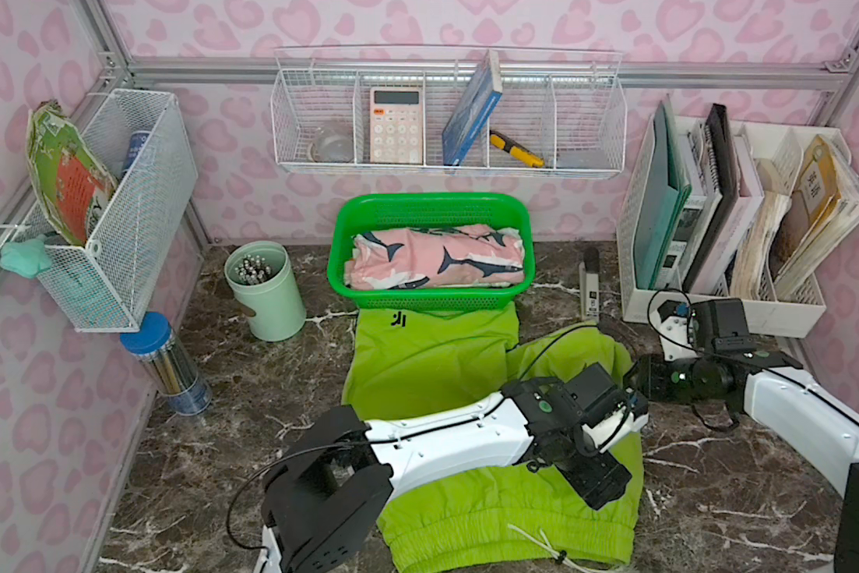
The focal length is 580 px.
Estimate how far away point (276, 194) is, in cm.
119.0
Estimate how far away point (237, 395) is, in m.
1.006
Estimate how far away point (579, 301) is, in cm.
112.7
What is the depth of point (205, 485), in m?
0.905
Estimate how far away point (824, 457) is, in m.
0.525
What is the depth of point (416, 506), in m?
0.867
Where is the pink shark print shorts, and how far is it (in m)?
(466, 256), 1.006 m
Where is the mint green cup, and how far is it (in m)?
(262, 277), 0.951 m
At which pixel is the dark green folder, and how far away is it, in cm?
(667, 199), 87.9 cm
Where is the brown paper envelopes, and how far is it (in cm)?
(834, 200), 92.3 cm
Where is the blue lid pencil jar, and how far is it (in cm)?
(166, 366), 87.9 cm
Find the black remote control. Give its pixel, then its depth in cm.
(590, 309), 107.9 cm
